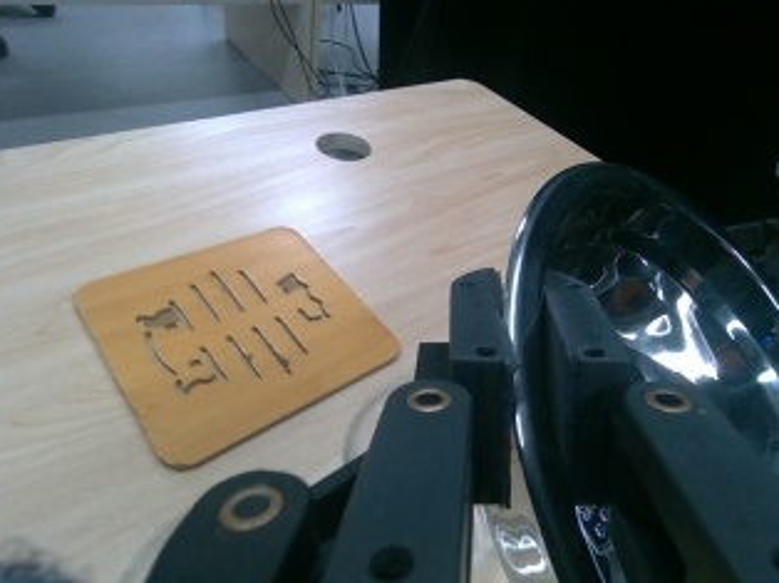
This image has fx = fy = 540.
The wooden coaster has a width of 0.139 m.
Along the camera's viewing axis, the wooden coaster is 0.311 m out.
